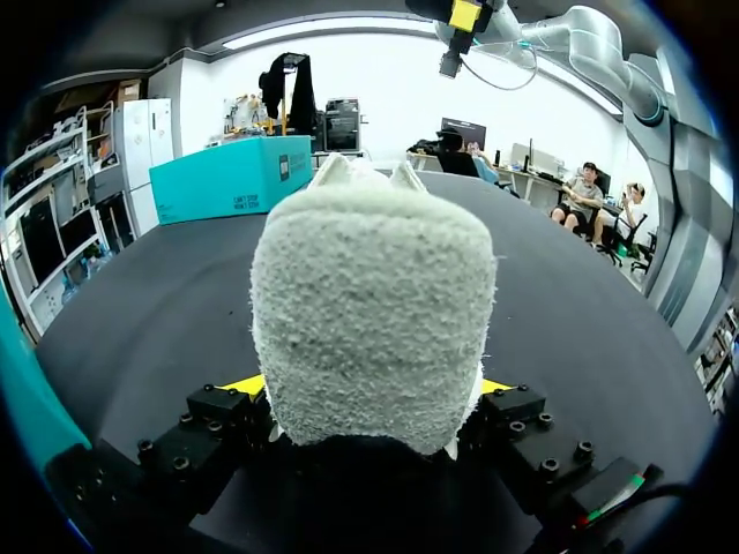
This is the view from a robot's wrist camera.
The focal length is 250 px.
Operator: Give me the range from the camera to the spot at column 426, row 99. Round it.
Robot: 8ft.
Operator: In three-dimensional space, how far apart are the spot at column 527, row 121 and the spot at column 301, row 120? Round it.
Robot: 10ft.
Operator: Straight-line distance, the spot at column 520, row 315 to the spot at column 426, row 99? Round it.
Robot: 10ft.
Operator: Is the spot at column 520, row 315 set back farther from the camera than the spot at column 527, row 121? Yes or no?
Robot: No.
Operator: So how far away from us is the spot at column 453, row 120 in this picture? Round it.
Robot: 8ft.
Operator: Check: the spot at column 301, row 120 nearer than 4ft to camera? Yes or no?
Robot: No.
